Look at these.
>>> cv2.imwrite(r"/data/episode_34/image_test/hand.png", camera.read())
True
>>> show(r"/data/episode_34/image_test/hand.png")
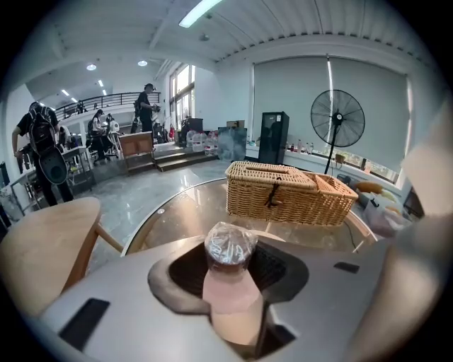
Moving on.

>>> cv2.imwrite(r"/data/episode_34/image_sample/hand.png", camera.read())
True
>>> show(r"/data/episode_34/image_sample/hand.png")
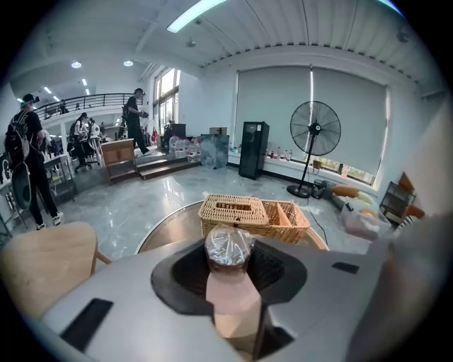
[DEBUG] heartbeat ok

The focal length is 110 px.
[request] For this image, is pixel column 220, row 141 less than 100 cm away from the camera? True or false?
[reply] false
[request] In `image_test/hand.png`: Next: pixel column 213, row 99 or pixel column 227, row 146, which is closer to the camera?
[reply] Should be pixel column 227, row 146.
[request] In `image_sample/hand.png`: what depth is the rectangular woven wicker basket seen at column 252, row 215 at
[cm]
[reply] Roughly 27 cm.
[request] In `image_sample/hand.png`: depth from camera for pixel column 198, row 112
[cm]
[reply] I'd estimate 312 cm.
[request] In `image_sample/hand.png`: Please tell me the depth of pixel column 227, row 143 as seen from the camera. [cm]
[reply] The camera is 277 cm from pixel column 227, row 143.
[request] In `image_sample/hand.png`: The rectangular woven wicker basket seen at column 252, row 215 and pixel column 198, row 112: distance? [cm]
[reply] That's roughly 384 cm.
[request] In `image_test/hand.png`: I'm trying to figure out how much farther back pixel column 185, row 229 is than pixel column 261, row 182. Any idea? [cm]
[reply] By about 4 cm.
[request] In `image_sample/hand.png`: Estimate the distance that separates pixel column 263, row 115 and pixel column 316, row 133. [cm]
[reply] About 142 cm apart.
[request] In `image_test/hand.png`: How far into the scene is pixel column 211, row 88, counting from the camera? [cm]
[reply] Close to 295 cm.
